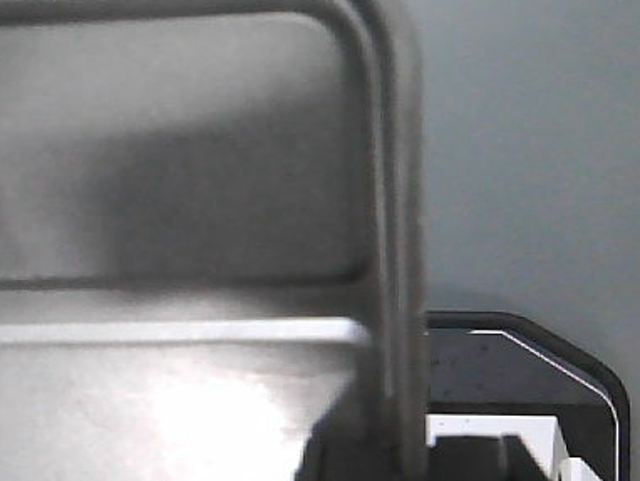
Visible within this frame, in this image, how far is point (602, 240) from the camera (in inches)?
35.23

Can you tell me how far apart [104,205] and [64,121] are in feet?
0.04

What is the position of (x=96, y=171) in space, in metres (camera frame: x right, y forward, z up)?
(-0.031, 0.120, 0.009)

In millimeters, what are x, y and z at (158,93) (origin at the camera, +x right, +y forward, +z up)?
(-22, 116, 20)

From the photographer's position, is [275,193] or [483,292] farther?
[483,292]

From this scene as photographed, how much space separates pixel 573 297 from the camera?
963 mm

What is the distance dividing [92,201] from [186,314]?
2.1 centimetres

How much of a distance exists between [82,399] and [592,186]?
33.28 inches

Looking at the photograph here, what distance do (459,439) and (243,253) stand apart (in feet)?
0.13

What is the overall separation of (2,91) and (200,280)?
3.7 cm

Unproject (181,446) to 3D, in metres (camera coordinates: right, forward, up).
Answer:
(-0.021, 0.128, -0.031)

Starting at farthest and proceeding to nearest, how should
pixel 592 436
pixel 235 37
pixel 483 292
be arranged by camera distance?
pixel 483 292 → pixel 592 436 → pixel 235 37

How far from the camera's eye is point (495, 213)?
1042 millimetres

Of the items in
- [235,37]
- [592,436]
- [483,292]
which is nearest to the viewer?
[235,37]

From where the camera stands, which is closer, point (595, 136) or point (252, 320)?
point (252, 320)

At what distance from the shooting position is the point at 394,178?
11.7 centimetres

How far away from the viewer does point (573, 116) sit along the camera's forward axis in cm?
91.9

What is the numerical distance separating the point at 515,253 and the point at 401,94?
0.94 meters

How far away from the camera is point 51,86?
11.8 cm

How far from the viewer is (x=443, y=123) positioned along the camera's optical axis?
3.633 ft

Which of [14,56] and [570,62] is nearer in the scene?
[14,56]

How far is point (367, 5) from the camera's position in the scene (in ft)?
0.39

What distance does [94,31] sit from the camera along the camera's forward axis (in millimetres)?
120
